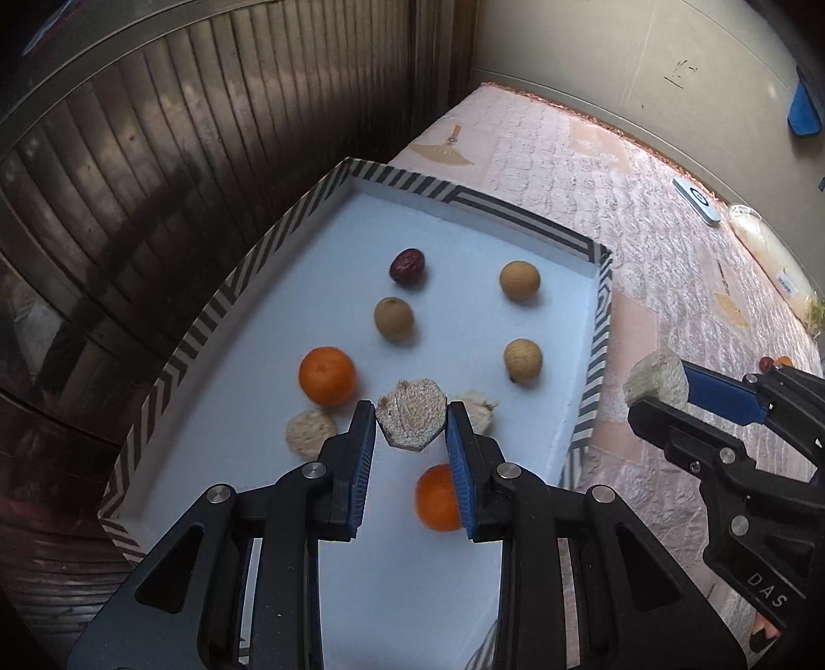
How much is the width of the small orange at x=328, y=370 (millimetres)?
About 30 mm.
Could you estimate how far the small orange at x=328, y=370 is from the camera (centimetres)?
About 15.9 cm.
